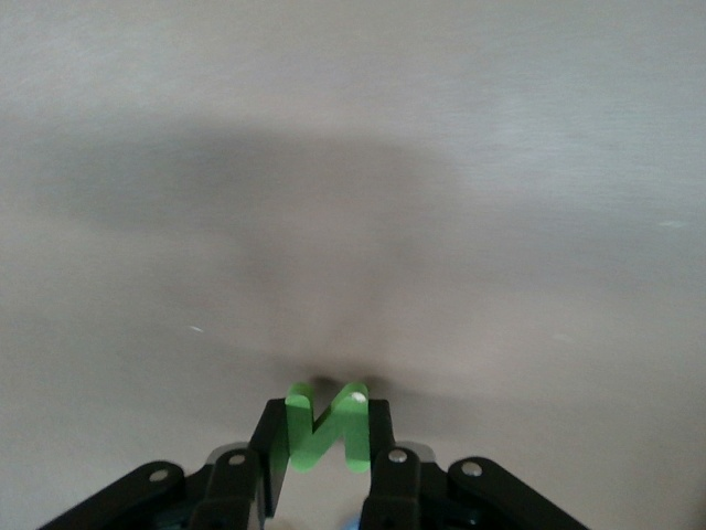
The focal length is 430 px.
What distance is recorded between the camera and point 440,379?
163 millimetres

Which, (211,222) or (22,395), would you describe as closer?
(211,222)

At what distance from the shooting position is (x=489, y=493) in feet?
0.324

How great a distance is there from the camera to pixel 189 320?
0.163 m

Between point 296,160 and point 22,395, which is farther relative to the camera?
point 22,395

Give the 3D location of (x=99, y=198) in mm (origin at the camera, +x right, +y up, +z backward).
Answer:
(-92, 25, -153)

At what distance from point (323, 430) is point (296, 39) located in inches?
5.23

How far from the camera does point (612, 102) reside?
0.449 feet

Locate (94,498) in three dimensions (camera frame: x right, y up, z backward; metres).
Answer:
(-0.062, -0.055, -0.100)

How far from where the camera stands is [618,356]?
15.8 centimetres

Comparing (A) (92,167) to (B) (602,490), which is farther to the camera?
(B) (602,490)

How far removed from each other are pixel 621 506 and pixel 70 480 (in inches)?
9.20

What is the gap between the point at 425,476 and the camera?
114 millimetres

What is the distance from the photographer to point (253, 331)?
16.2cm

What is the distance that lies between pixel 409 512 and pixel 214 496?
0.146 ft

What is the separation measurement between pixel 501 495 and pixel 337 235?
0.093m

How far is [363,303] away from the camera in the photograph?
15.8 centimetres

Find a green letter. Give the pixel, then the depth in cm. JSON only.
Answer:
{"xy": [327, 426], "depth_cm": 15.2}
